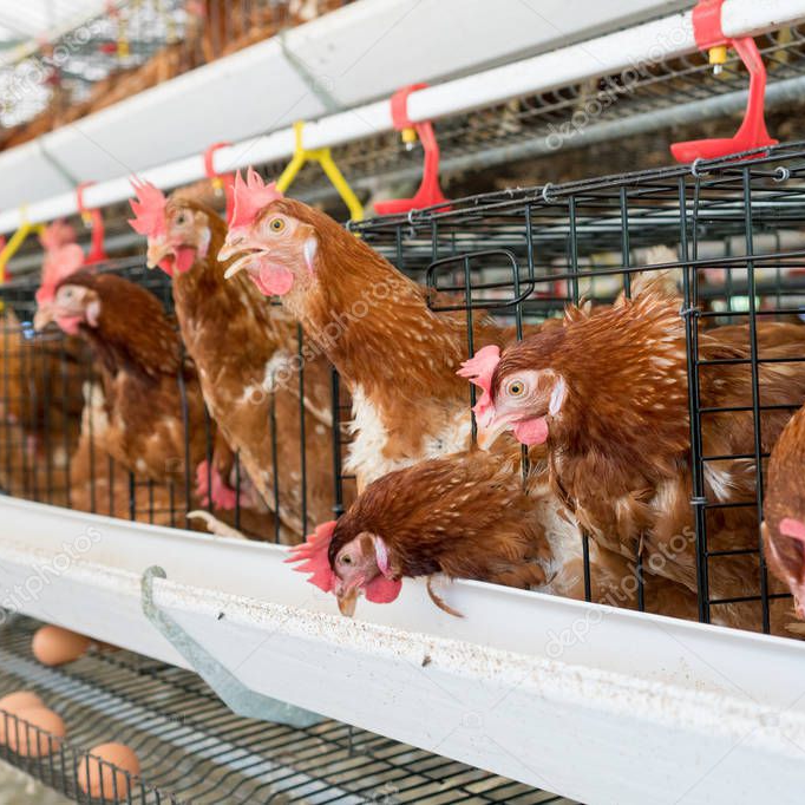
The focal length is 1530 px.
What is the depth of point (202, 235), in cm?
131.3
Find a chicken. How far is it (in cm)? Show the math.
Location: (468, 540)
Edge pixels: (316, 529), (689, 594)
Size in pixels = √((689 − 316)² + (594 − 529)²) = 379 px
Actual size ≈ 26.5 cm
Distance = focal length × actual size ÷ size in pixels = 1530 × 26.5 ÷ 379 = 107.0 cm
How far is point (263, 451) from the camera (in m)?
1.316
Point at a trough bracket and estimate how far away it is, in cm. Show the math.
Location: (217, 669)
Edge pixels: (142, 586), (301, 728)
Size in pixels = √((301 − 142)² + (728 − 586)²) = 213 px
Actual size ≈ 16.6 cm
Distance = focal length × actual size ÷ size in pixels = 1530 × 16.6 ÷ 213 = 119.2 cm
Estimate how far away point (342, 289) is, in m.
1.122
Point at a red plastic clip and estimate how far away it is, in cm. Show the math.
Location: (430, 158)
Edge pixels: (411, 85), (418, 209)
Size in pixels = √((418 − 411)² + (209 − 85)²) = 124 px
Actual size ≈ 9.6 cm
Distance = focal length × actual size ÷ size in pixels = 1530 × 9.6 ÷ 124 = 118.5 cm
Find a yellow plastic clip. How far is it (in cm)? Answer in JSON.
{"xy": [8, 256], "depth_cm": 182.6}
